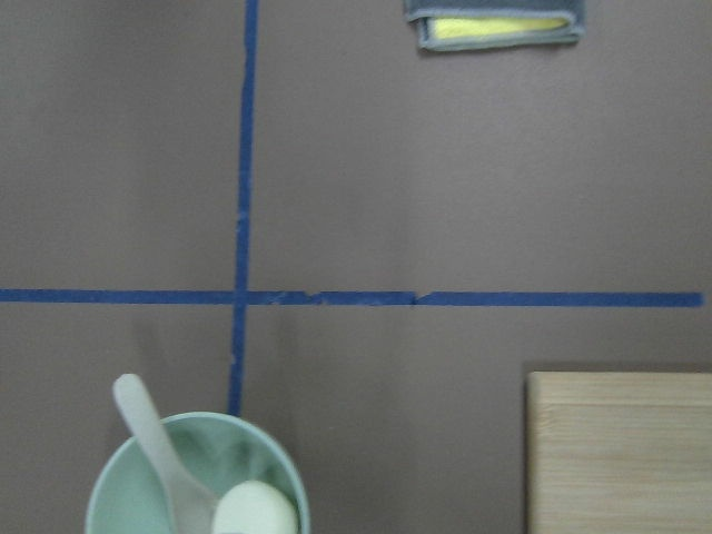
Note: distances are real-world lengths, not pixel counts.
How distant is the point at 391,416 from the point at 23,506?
281 mm

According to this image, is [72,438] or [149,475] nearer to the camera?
[149,475]

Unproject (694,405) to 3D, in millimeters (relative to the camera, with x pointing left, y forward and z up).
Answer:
(-222, 337, -92)

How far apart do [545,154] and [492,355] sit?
152 mm

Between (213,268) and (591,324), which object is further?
(213,268)

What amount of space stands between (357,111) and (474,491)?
0.286 metres

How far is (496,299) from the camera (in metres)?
0.369

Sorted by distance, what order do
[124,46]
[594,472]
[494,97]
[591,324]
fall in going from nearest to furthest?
1. [594,472]
2. [591,324]
3. [494,97]
4. [124,46]

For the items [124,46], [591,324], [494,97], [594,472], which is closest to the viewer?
[594,472]

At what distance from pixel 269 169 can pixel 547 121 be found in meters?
0.211

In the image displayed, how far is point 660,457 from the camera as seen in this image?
0.333 metres

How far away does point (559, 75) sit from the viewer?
0.384 m

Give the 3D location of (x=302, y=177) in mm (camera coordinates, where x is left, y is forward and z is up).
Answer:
(42, 390, 67)

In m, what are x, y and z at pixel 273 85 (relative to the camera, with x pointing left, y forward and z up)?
(0.066, 0.401, 0.140)

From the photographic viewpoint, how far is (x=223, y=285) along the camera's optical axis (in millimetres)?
386

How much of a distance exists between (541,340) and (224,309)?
23.1cm

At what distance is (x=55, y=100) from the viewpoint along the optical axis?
1.362 feet

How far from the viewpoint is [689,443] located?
0.333 metres

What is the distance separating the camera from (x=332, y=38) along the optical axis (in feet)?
1.316

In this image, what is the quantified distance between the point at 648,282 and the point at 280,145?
0.935ft

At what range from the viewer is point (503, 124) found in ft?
1.257

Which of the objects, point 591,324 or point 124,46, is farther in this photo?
point 124,46

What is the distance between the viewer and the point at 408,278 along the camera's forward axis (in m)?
0.376
